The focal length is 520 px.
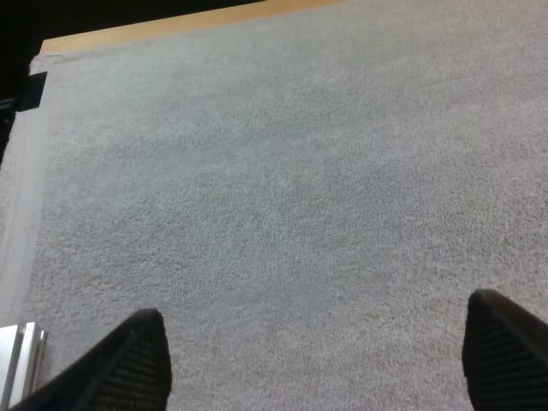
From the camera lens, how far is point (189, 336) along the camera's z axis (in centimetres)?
33.5

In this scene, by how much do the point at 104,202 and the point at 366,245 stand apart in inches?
8.38

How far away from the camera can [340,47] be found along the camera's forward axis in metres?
0.511

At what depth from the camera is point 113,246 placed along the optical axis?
0.390 m

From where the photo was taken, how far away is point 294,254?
1.201 feet

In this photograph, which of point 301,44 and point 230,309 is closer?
point 230,309

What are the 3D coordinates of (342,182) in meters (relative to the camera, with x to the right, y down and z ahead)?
(0.044, -0.025, 0.403)

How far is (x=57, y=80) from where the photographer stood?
1.769ft

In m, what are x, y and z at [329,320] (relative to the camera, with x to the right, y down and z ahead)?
(0.028, 0.067, 0.330)

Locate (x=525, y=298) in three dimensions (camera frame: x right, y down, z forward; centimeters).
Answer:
(14.8, 5.1, 32.3)

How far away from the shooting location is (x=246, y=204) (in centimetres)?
40.1

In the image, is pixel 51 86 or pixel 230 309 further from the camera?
pixel 51 86

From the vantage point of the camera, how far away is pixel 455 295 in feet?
1.082

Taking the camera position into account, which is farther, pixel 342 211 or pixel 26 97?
pixel 26 97

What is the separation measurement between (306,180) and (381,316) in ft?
0.425

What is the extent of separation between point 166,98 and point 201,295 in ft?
0.736

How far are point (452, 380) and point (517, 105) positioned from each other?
9.56 inches

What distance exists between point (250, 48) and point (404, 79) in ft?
0.524

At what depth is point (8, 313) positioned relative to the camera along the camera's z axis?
366 mm

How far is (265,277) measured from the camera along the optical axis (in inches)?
14.02

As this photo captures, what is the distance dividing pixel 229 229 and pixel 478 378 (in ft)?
0.992
